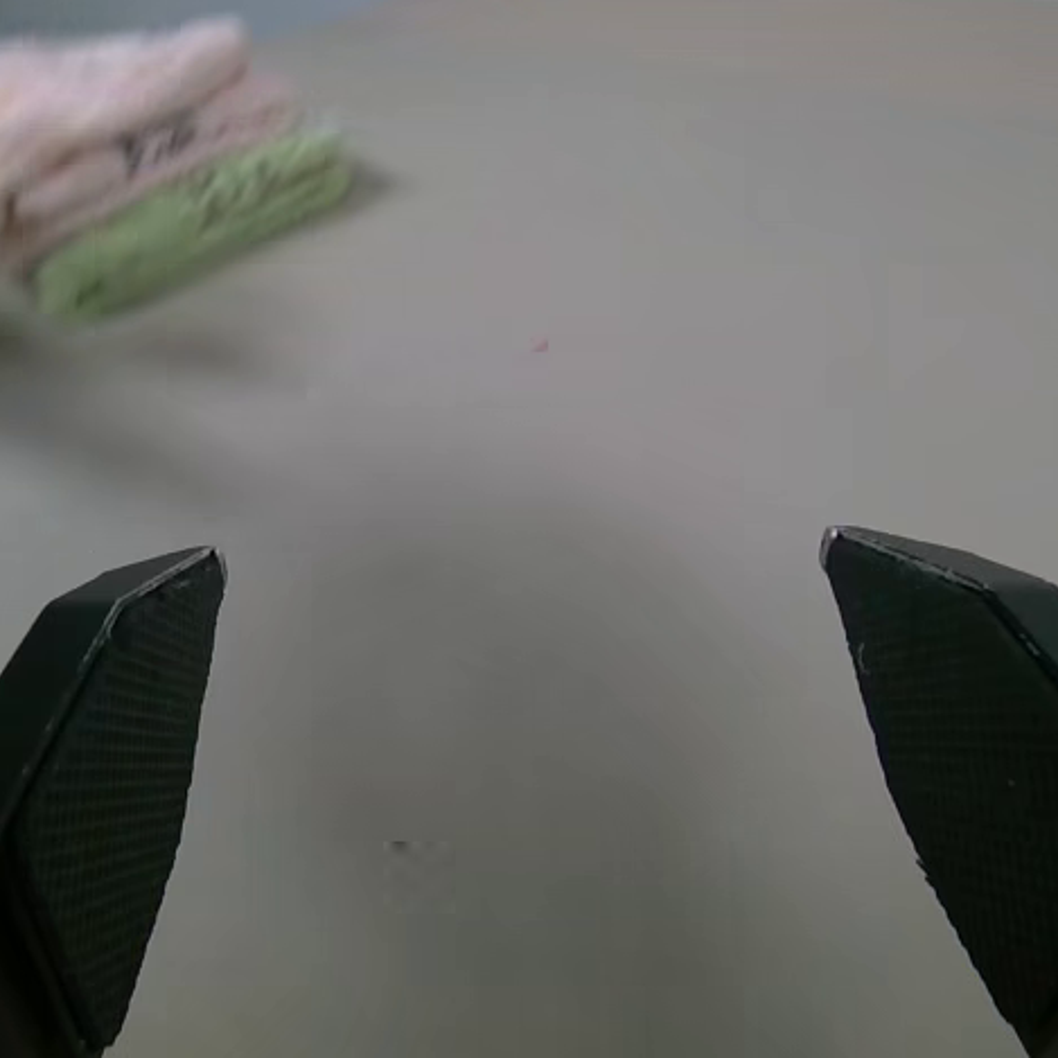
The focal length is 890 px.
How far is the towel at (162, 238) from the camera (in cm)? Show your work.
True size ≈ 16.6 cm
Endpoints: (36, 302), (339, 150)
Size in pixels = √((339 − 36)² + (302 − 150)²) = 339 px
Distance from the camera = focal length × true size ÷ size in pixels = 890 × 16.6 ÷ 339 = 43.6 cm
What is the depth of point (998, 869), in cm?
7.1
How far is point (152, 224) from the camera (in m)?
0.411
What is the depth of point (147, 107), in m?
0.393
